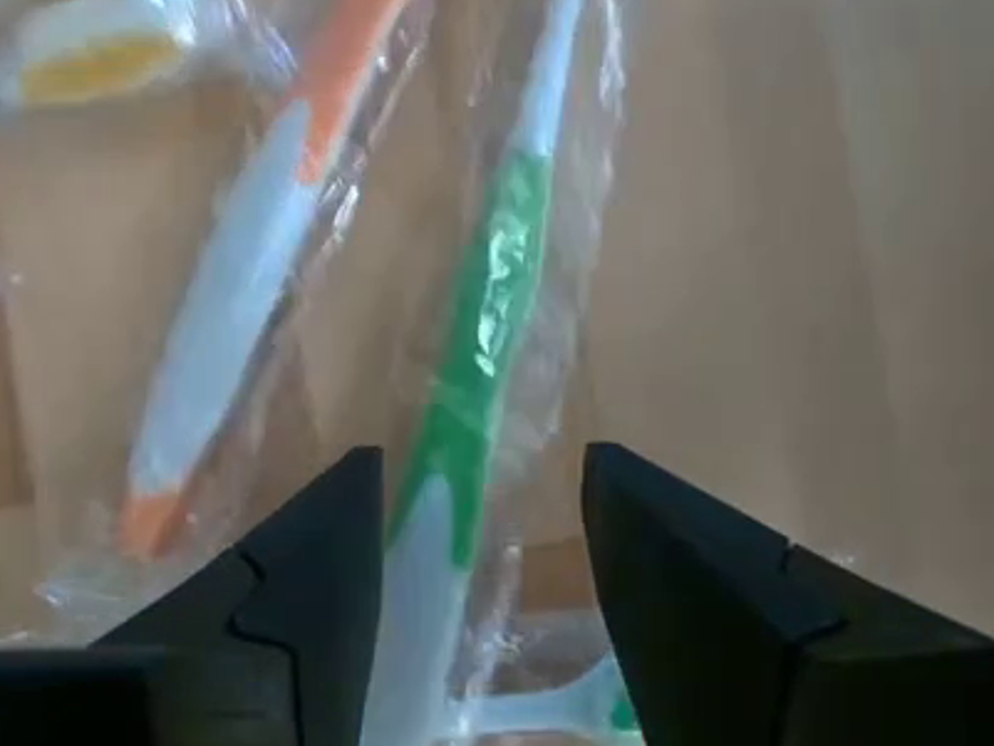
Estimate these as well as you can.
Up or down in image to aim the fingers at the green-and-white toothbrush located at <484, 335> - Up
